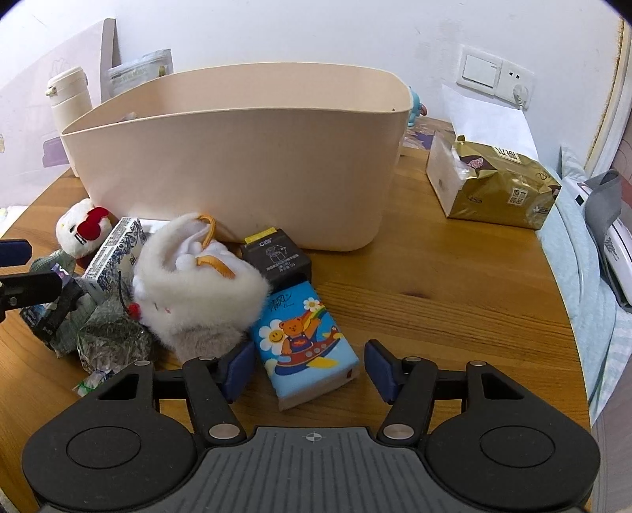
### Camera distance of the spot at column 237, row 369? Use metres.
0.102 m

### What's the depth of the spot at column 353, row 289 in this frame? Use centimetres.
21.2 cm

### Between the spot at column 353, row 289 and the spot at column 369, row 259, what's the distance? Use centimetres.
3.4 cm

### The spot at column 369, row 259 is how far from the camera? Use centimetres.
23.3 cm

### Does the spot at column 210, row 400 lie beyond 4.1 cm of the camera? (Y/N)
Y

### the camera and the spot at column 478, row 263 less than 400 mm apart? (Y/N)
Y

